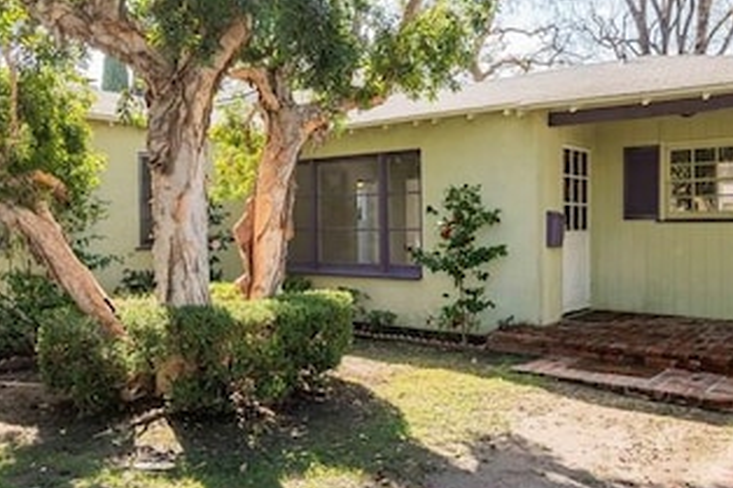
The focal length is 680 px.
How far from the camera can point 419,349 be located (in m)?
8.57

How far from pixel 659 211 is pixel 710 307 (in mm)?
1413

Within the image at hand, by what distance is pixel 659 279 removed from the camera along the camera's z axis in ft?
30.0

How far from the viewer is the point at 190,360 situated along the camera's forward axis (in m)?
5.21

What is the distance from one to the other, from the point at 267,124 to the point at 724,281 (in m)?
6.12

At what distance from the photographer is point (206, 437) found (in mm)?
5064

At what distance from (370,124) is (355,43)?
407cm

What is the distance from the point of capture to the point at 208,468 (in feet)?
14.7

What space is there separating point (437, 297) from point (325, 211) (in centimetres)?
255

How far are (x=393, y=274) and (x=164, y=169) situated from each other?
4498mm

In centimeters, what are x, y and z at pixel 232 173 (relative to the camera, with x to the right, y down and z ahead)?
(-172, -91, 884)

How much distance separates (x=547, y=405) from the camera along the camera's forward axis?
5904 millimetres

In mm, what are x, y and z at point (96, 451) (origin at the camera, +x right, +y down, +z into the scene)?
(-1872, 1446, 4839)

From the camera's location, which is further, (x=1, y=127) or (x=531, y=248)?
(x=531, y=248)

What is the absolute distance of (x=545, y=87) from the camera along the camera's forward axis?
29.0 ft

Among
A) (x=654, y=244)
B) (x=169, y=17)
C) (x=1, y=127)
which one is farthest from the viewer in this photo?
(x=654, y=244)

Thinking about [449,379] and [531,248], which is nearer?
[449,379]

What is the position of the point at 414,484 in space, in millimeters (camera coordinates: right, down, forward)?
(297, 1462, 4160)

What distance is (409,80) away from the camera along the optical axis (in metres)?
6.71

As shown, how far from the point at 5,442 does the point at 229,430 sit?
163 cm

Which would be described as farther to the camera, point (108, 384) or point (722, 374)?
point (722, 374)

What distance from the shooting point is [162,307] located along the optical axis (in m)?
5.48

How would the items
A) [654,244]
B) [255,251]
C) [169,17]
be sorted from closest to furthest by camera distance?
[169,17] < [255,251] < [654,244]
